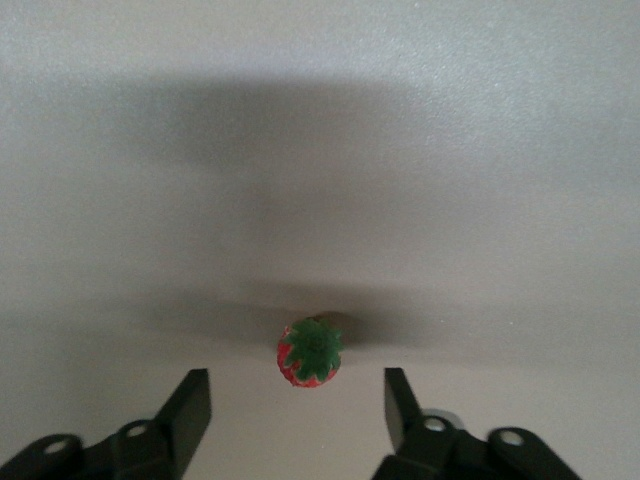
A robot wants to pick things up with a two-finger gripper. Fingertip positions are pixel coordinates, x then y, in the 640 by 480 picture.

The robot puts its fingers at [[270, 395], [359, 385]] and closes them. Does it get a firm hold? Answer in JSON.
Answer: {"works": false, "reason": "misses"}

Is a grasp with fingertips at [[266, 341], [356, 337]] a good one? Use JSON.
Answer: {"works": true}

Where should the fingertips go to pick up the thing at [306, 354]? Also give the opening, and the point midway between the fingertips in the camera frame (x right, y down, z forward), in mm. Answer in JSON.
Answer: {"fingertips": [[260, 336], [363, 351]], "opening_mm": 51, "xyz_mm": [-5, 50, 191]}

